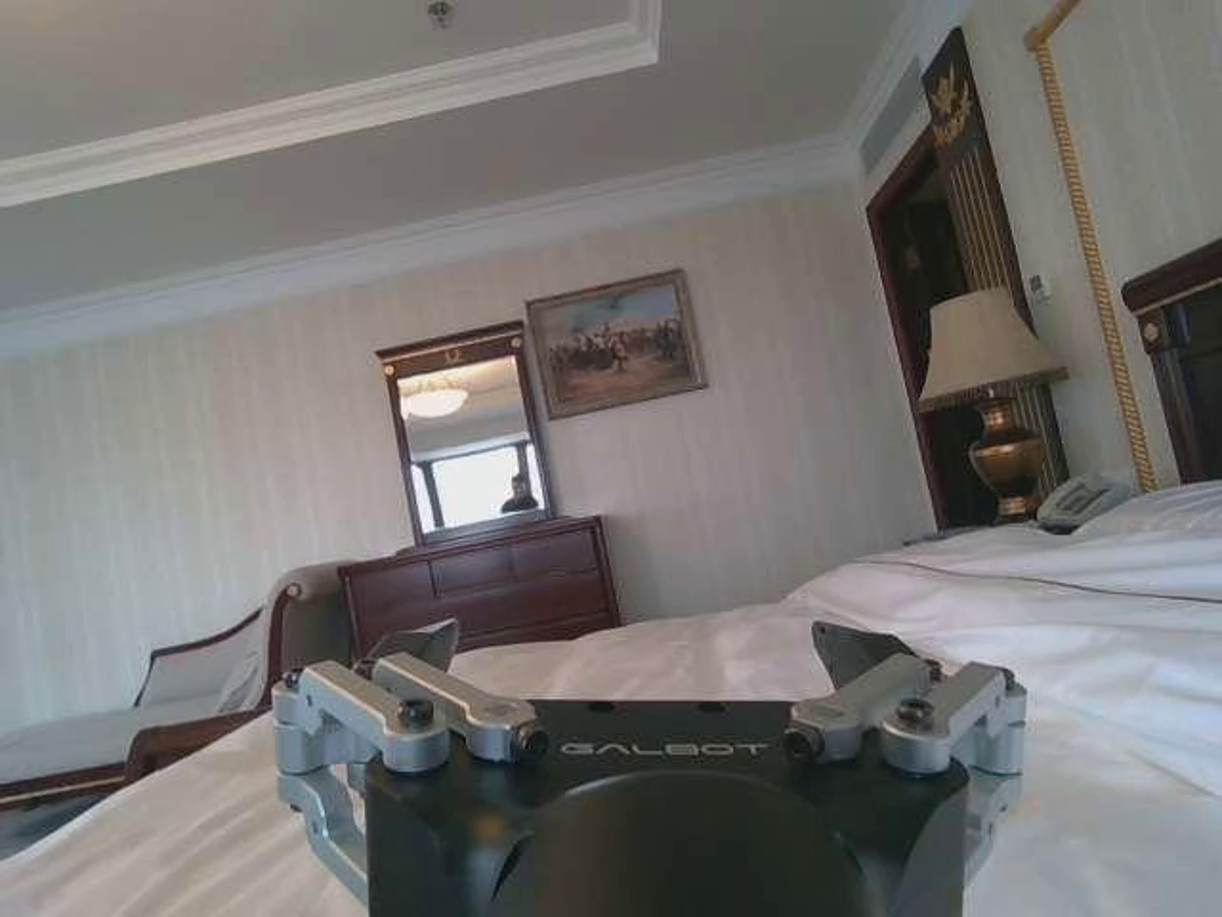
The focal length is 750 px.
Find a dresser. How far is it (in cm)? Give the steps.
Position in the image: (524, 583)
Edges: (351, 621), (609, 569)
Span in pixels = √((609 − 351)² + (621 − 569)²) = 263 px
Physical span ≈ 109.4 cm
Depth = focal length × physical span / span in pixels = 750 × 109.4 / 263 = 312.0 cm
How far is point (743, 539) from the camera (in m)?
3.478
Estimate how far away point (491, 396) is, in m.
3.536
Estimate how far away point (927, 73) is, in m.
2.633
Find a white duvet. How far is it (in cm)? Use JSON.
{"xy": [1104, 619], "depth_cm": 66.4}
